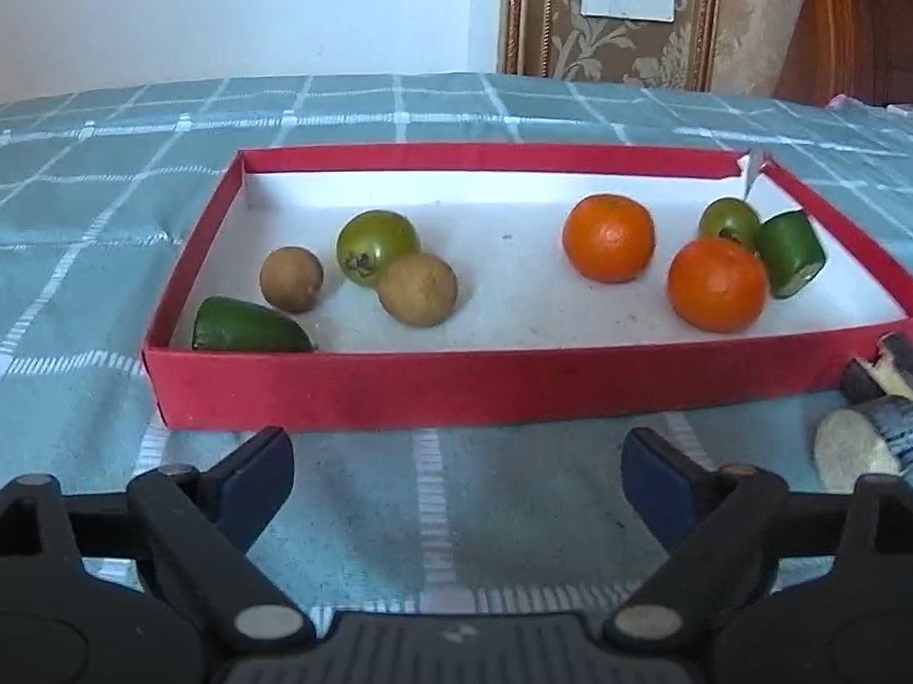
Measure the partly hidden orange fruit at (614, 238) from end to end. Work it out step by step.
Real span ≈ 4.2 cm
Opposite edges: (562, 238), (655, 238)
Apparent span = 655 − 562 = 93 px
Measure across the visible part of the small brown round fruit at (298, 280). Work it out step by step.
Real span ≈ 2.5 cm
Opposite edges: (259, 280), (322, 280)
Apparent span = 322 − 259 = 63 px
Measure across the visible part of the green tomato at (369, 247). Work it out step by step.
Real span ≈ 3.3 cm
Opposite edges: (342, 269), (405, 218)
Apparent span = √((405 − 342)² + (269 − 218)²) = 81 px
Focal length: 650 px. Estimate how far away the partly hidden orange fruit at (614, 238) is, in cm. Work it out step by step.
Depth = focal length × real span / apparent span = 650 × 4.2 / 93 = 29.4 cm
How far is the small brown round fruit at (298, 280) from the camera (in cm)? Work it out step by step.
Depth = focal length × real span / apparent span = 650 × 2.5 / 63 = 25.8 cm
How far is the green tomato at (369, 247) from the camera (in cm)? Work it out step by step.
Depth = focal length × real span / apparent span = 650 × 3.3 / 81 = 26.5 cm
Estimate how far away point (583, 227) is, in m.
0.281
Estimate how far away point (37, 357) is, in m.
0.220
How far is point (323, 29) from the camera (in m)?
0.831
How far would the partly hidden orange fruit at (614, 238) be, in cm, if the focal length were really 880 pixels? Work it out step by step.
Depth = focal length × real span / apparent span = 880 × 4.2 / 93 = 39.7 cm
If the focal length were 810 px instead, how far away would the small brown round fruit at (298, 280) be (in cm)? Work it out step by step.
Depth = focal length × real span / apparent span = 810 × 2.5 / 63 = 32.1 cm
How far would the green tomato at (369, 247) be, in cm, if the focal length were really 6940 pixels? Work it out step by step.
Depth = focal length × real span / apparent span = 6940 × 3.3 / 81 = 282.7 cm
